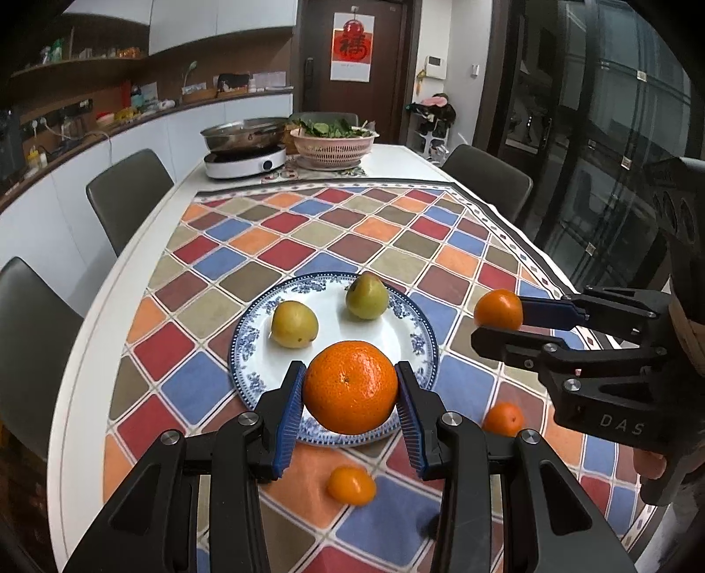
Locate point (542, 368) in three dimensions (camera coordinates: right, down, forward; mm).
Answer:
(85, 30, 94)

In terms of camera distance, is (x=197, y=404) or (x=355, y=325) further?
(x=355, y=325)

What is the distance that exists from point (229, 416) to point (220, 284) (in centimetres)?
19.3

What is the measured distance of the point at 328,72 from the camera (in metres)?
1.609

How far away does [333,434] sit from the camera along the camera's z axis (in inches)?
8.15

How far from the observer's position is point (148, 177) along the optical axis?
0.637 metres

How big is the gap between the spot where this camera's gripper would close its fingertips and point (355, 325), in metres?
0.177

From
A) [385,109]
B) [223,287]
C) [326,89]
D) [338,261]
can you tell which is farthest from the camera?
[385,109]

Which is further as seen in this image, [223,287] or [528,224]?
[528,224]

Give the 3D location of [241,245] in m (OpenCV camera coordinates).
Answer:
(-0.178, -0.090, 0.417)

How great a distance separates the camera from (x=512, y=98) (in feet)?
4.014

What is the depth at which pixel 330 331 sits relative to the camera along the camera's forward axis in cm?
29.9

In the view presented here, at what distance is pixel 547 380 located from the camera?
0.292 feet

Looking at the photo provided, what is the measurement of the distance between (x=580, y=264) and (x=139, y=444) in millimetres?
1671

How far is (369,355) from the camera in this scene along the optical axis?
0.340 ft

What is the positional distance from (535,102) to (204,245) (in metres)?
2.794

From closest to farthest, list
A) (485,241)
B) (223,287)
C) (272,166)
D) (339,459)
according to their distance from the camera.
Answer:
(339,459) < (223,287) < (485,241) < (272,166)

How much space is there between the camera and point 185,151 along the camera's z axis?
4.635ft

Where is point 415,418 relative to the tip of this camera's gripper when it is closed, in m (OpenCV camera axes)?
(0.022, 0.004, -0.049)

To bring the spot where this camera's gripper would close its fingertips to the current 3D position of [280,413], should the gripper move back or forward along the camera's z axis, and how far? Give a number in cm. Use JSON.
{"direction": "back", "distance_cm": 4.9}

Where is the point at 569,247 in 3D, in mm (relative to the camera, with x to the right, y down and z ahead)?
(1176, -281, 1073)

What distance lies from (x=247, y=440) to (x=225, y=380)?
20.7 cm

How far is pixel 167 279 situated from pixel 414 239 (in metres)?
0.415

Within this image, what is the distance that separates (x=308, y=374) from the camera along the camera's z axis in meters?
0.103

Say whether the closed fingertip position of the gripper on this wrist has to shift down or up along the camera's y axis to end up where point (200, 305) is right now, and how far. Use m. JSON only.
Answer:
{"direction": "up", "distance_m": 0.027}

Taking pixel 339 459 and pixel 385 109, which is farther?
pixel 385 109

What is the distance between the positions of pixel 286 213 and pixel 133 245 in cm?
33.4
